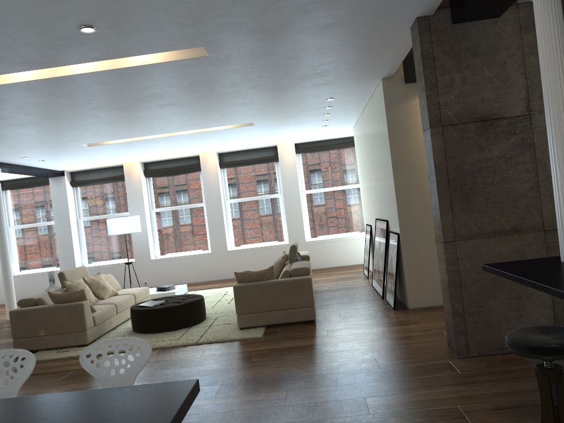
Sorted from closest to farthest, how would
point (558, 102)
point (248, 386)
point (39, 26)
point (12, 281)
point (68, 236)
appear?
point (558, 102) → point (39, 26) → point (248, 386) → point (12, 281) → point (68, 236)

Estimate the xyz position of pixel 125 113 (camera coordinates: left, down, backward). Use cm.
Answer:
(209, -131, -653)

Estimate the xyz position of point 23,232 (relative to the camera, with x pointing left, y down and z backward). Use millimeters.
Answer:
(6385, 510, -12061)

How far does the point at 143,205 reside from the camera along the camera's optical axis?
1155 cm

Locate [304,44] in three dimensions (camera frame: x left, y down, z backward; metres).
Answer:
(-0.22, -1.58, -4.62)

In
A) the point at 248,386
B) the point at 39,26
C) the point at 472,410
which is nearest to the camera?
the point at 472,410

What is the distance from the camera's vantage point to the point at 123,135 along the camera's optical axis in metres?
8.01

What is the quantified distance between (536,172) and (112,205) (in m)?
10.0

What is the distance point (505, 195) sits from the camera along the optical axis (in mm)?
4221

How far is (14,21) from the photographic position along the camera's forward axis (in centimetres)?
340

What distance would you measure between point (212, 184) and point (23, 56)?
24.4 feet

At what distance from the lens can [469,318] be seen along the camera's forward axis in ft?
13.9

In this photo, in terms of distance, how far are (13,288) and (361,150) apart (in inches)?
282

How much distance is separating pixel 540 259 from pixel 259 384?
245cm

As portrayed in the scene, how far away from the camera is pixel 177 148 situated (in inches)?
402

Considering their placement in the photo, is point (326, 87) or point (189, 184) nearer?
point (326, 87)

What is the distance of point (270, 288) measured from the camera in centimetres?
616

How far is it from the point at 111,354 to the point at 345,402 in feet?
11.0

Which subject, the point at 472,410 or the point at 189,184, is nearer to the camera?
the point at 472,410

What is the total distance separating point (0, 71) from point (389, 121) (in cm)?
435

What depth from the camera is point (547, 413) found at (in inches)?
97.7

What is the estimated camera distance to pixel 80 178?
469 inches

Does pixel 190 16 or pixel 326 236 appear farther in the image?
pixel 326 236
